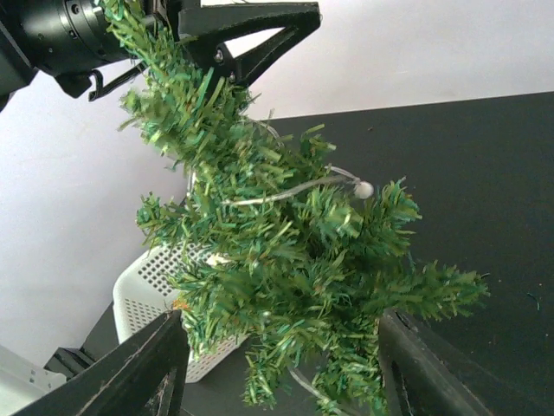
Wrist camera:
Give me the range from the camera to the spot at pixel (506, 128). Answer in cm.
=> 57.8 cm
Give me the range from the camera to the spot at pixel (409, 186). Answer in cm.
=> 59.6 cm
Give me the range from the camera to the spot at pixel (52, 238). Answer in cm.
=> 71.8 cm
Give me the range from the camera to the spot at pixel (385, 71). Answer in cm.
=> 69.8 cm
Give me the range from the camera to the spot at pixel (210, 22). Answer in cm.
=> 18.0 cm
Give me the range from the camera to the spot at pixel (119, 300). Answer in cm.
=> 59.2 cm
